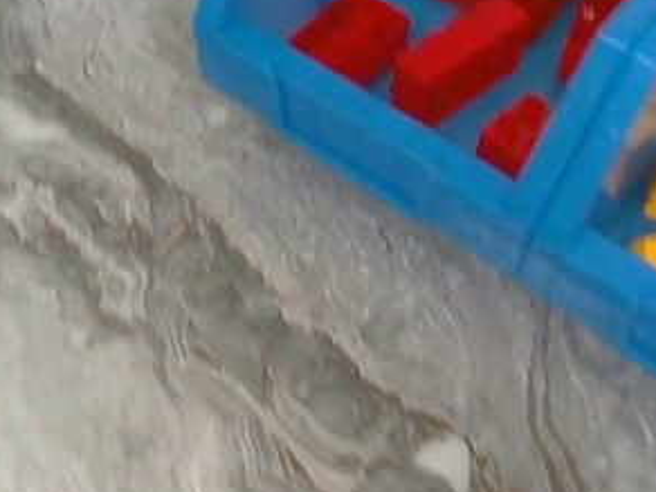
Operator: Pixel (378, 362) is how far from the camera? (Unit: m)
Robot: 0.320
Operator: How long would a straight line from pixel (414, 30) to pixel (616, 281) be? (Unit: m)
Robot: 0.181
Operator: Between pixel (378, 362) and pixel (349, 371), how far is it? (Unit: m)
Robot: 0.011
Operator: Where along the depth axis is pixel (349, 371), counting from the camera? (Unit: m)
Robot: 0.318
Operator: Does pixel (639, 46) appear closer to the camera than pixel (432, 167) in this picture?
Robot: Yes.
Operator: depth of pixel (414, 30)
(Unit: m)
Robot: 0.407
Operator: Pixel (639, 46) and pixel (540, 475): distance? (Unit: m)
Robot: 0.146
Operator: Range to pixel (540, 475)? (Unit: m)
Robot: 0.296
